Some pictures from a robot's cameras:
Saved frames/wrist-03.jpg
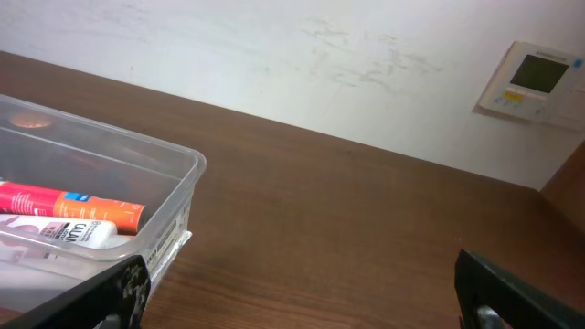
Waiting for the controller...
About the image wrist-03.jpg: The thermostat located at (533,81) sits fifty-five centimetres from the camera.
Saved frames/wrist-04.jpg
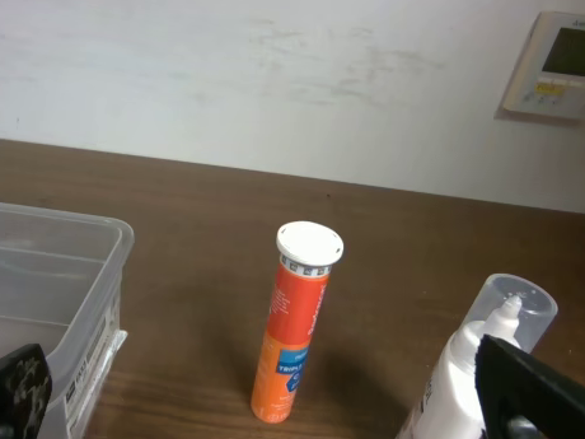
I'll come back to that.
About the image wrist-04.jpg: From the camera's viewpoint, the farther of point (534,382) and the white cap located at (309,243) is the white cap located at (309,243).
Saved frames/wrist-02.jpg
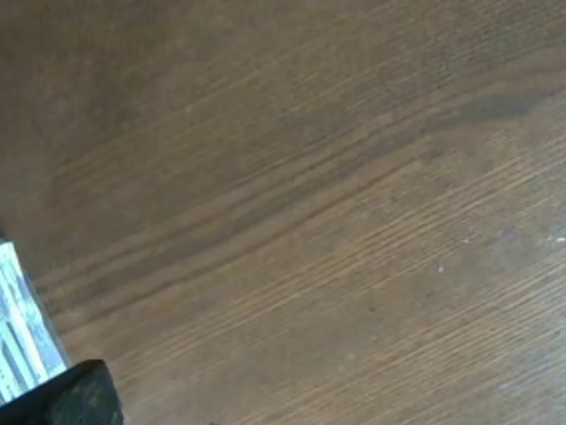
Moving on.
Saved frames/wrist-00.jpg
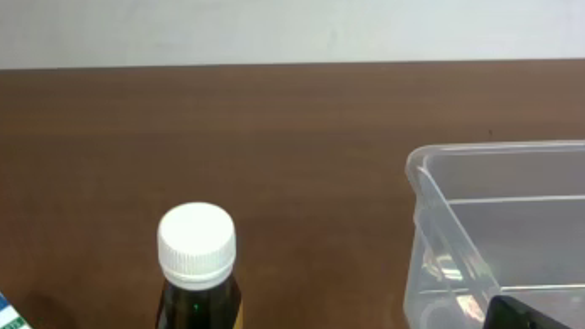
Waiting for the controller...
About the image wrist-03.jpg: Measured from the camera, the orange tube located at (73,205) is twenty-seven centimetres away.
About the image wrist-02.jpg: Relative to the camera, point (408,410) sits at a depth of twenty-nine centimetres.
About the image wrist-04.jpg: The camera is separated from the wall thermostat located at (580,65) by fifty-nine centimetres.
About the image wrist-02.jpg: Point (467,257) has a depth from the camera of twenty-eight centimetres.
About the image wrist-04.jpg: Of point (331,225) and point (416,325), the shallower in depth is point (416,325).
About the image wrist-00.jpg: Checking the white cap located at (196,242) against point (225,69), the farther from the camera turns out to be point (225,69).
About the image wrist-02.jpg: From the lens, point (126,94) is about thirty centimetres away.
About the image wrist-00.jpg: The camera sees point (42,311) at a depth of thirty-one centimetres.
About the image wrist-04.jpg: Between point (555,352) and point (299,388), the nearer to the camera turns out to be point (299,388).
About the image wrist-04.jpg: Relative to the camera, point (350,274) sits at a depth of forty-three centimetres.
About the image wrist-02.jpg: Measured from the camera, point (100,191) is thirty centimetres away.
